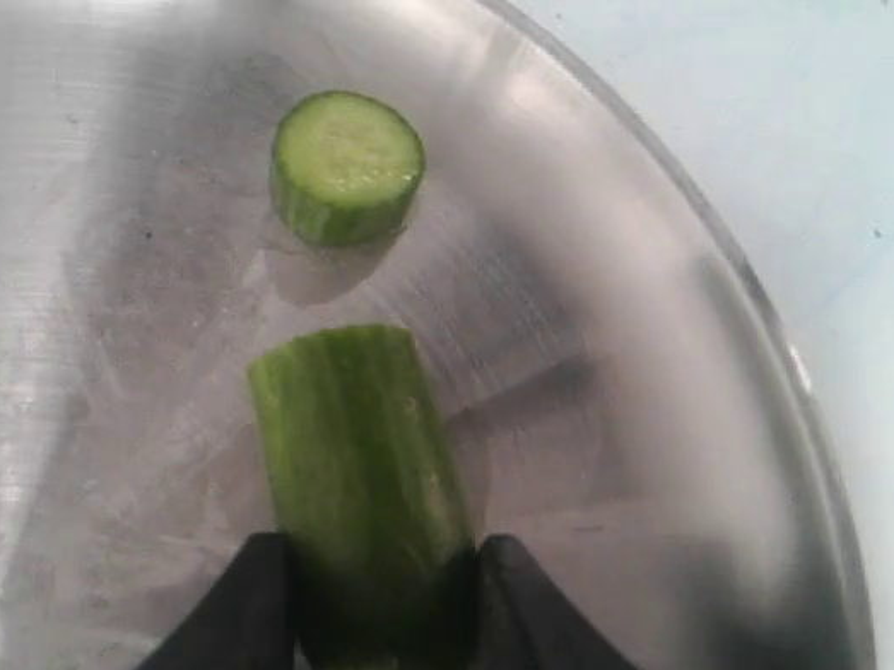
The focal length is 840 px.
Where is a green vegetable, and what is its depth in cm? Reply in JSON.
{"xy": [346, 152], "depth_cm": 14.5}
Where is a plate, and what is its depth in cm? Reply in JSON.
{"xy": [64, 265], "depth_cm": 14.2}
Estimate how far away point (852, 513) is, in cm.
14.1
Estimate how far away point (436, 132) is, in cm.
15.5
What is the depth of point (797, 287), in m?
0.159
